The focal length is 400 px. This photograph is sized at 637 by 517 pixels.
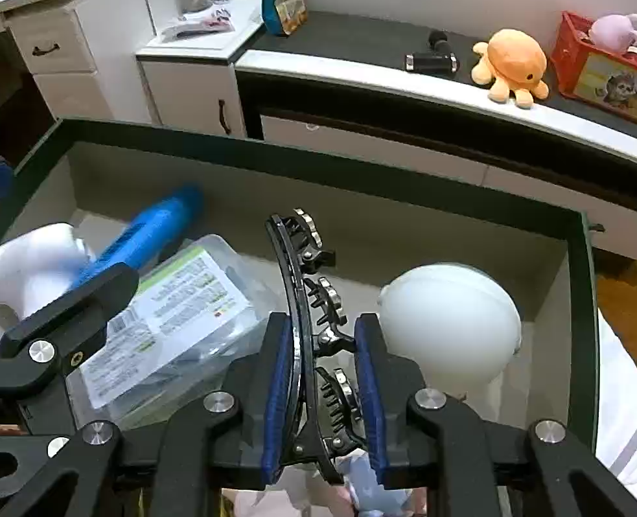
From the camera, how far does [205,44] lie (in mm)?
868

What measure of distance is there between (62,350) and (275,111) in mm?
946

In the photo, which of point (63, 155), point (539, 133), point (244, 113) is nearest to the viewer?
point (63, 155)

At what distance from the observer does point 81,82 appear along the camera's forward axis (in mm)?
819

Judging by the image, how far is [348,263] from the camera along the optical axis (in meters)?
0.19

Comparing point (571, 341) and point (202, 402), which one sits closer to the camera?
point (202, 402)

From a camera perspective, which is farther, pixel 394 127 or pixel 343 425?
pixel 394 127

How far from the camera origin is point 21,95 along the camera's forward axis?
1.63 meters

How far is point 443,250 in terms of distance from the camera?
0.582ft

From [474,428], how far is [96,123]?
0.22 metres

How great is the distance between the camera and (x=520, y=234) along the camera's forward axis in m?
0.16

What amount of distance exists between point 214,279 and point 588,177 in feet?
3.12

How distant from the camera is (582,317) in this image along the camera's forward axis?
12.6 cm

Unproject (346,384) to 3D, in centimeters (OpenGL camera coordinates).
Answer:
(0.8, -3.6, -11.1)

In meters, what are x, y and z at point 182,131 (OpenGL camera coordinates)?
(-0.065, 0.059, -0.176)

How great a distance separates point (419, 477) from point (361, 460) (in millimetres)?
63

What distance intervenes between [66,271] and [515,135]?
87.0 centimetres

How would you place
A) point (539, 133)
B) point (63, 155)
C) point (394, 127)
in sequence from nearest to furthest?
point (63, 155)
point (539, 133)
point (394, 127)

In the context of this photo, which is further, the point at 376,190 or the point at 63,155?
the point at 63,155

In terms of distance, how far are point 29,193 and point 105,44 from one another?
85.1cm

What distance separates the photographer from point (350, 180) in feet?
0.55

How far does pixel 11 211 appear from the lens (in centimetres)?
16.9

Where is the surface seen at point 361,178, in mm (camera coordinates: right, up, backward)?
(18, 34, -166)
